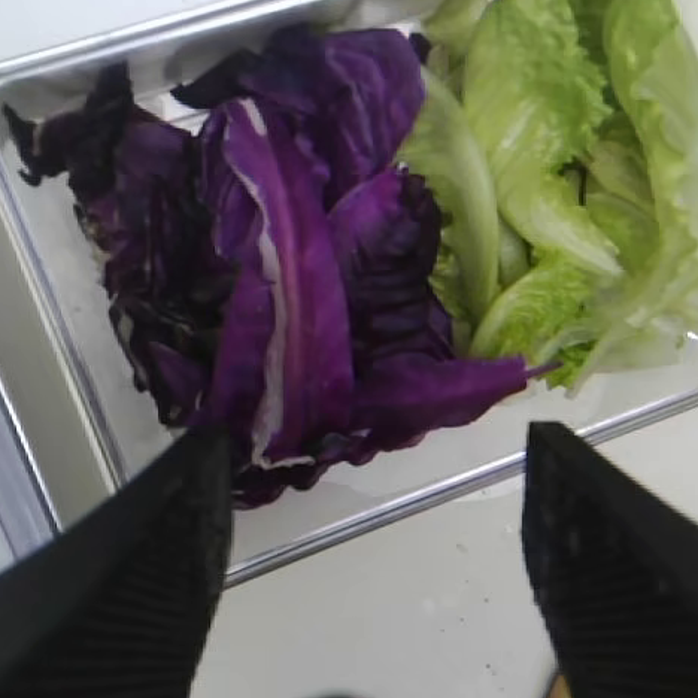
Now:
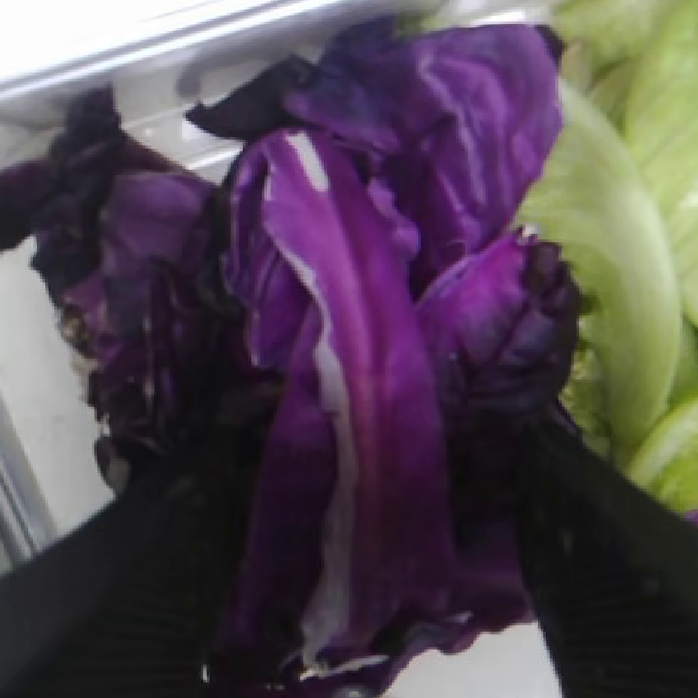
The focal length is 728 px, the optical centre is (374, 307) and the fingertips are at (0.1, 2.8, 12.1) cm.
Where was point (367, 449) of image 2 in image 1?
[292, 303]
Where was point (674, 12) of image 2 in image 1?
[482, 21]
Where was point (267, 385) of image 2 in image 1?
[227, 276]
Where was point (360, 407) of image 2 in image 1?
[288, 276]
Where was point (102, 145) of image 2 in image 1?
[118, 100]
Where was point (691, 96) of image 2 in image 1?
[497, 74]
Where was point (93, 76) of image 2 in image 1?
[112, 56]
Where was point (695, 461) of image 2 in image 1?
[522, 327]
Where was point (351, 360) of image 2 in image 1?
[282, 244]
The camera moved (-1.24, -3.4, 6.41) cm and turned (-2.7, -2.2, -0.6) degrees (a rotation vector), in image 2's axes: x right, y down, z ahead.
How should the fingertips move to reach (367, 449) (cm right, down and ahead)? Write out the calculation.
Match in image 1: (292, 303)
Lens distortion: small
Without the rotation = (292, 303) rotated by (2.7, 2.2, 0.6) degrees = (320, 268)
Shift in y = 268 − 449 = -181 px
Pixels from centre = 268 − 307 = -39 px
Depth = (focal length × move down − pixels from centre × move ahead) / shift = (728 × (-3.4) − (-39) × 6.41) / (-181) = (-2475.2 − (-249.99)) / (-181) = -2225.21 / (-181) = 12.3 cm
Right of the camera = (x − centre x) × depth / focal length = (367 − 374) × 12.3 / 728 = -0.1 cm
Down from the camera = (y − centre y) × depth / focal length = (449 − 307) × 12.3 / 728 = 2.4 cm
Offset = (right, down, depth) − fingertips = (-0.1, 2.4, 12.3) − (0.1, 2.8, 12.1) = (-0.2, -0.4, 0.2) cm
Between the fingers? yes
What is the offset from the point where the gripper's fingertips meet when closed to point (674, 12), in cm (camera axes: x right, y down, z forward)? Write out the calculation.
Match in image 1: (482, 21)
Lens distortion: small
Without the rotation = (482, 21) rotated by (2.7, 2.2, 0.6) degrees = (516, -20)
Shift in x = 516 − 674 = -158 px
Pixels from centre = 516 − 374 = 142 px
Depth = (focal length × move right − pixels from centre × move ahead) / shift = (728 × (-1.24) − 142 × 6.41) / (-158) = (-902.72 − 910.22) / (-158) = -1812.94 / (-158) = 11.5 cm
Right of the camera = (x − centre x) × depth / focal length = (674 − 374) × 11.5 / 728 = 4.7 cm
Down from the camera = (y − centre y) × depth / focal length = (12 − 307) × 11.5 / 728 = -4.7 cm
Offset = (right, down, depth) − fingertips = (4.7, -4.7, 11.5) − (0.1, 2.8, 12.1) = (4.6, -7.5, -0.6) cm
Between the fingers? no
